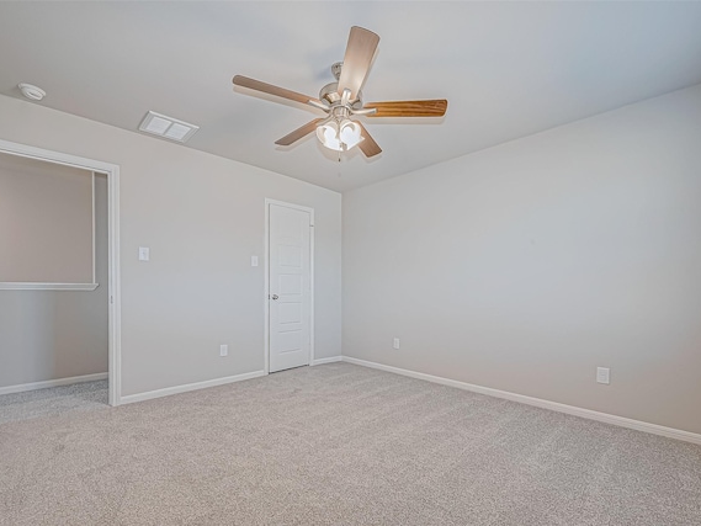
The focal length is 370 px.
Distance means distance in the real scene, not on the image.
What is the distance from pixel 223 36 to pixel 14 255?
136 inches

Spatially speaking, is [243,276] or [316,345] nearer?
[243,276]

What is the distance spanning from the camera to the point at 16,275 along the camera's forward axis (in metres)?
3.70

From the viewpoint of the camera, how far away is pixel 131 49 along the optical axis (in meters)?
2.13

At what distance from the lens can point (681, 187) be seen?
8.72 ft

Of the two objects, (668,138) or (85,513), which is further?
(668,138)

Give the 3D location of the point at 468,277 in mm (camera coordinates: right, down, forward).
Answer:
(1215, 154, 3823)

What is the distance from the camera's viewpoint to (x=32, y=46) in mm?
2082

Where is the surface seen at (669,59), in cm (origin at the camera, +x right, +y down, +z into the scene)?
(196, -125, 231)

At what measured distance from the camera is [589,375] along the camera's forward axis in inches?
119

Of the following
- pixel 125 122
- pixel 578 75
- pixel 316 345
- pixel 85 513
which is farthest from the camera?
pixel 316 345

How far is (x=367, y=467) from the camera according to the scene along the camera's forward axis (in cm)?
216

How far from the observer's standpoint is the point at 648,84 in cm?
258

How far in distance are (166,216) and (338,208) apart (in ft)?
7.79

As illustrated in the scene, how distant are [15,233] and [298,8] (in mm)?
3885

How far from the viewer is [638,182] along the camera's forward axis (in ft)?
9.28

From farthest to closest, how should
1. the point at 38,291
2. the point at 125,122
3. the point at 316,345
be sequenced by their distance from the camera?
the point at 316,345 → the point at 38,291 → the point at 125,122

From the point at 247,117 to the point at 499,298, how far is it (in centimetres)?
281

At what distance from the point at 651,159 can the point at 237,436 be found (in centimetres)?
363

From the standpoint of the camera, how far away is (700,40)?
214 cm

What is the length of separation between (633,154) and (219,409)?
3871 mm

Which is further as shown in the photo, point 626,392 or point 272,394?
point 272,394

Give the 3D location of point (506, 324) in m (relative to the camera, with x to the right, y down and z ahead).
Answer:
(1.48, 0.58, 3.51)
